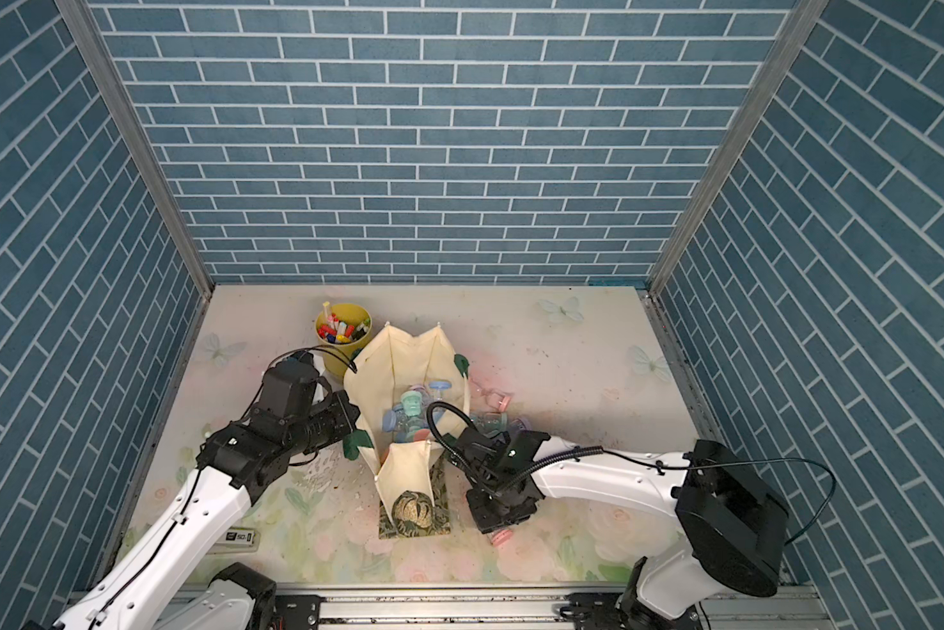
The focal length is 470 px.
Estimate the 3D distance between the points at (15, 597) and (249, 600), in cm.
34.4
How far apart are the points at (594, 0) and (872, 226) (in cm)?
54.4
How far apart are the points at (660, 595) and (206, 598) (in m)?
0.58
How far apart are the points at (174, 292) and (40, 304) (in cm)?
41.0
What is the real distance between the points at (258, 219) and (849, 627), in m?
1.32
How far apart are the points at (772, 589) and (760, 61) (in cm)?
88.2
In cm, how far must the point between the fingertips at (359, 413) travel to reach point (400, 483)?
13.3
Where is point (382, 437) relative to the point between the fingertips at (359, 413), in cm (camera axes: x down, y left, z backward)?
7.3, -2.9, -14.1
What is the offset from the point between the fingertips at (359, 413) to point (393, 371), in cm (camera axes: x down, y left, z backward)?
-5.2, -4.8, -19.3
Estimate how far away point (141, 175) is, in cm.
98.4
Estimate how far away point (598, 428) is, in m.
0.99
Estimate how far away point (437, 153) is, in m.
0.99
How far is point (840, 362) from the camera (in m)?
0.73
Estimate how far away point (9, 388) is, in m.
0.65
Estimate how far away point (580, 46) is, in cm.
82.8
